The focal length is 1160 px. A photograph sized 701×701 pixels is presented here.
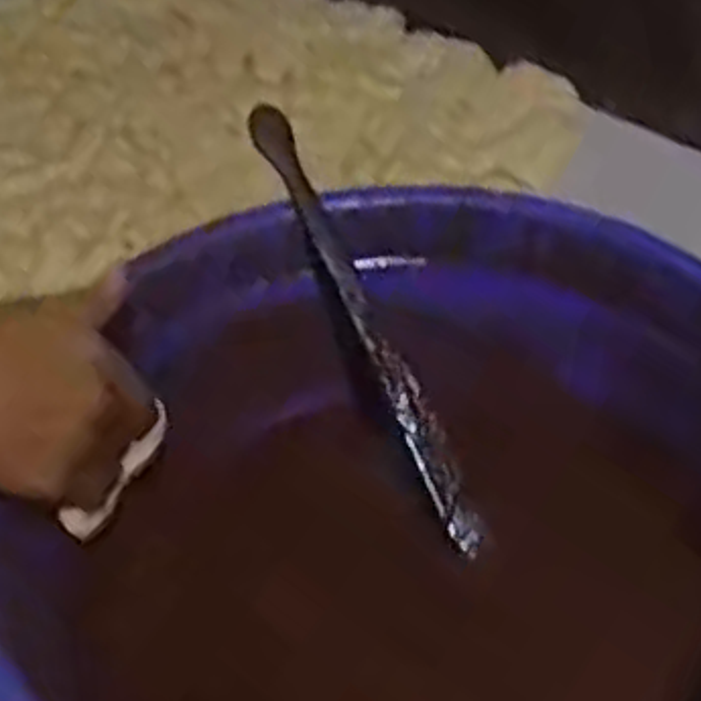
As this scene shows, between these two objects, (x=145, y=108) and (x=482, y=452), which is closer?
(x=482, y=452)

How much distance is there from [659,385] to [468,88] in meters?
0.498

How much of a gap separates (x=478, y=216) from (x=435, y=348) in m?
0.081

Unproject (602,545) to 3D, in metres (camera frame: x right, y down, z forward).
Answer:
(0.142, 0.110, 0.640)

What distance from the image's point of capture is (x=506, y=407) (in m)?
0.672

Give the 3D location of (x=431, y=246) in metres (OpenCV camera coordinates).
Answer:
(0.048, -0.061, 0.689)

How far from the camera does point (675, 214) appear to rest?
959 mm

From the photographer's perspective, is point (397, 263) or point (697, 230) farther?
point (697, 230)

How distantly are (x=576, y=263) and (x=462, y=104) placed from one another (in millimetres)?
422

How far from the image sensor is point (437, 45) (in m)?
1.104

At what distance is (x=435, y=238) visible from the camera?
0.688m

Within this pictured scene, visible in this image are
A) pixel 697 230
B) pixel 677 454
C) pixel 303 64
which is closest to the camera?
pixel 677 454

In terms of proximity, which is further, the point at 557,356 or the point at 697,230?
the point at 697,230

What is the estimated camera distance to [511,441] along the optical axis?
0.670 metres

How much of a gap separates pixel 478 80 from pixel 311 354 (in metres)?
0.435

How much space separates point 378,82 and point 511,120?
12.5 centimetres

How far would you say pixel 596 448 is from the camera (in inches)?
25.59

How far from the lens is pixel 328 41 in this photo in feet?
3.596

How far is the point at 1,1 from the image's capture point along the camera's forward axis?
119.0 centimetres

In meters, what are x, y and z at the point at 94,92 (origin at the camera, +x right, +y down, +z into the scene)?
(-0.227, -0.228, 1.056)

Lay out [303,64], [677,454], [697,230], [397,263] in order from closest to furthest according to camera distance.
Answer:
[677,454] < [397,263] < [697,230] < [303,64]

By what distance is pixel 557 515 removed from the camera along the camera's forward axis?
0.655 meters

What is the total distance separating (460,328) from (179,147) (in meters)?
0.395
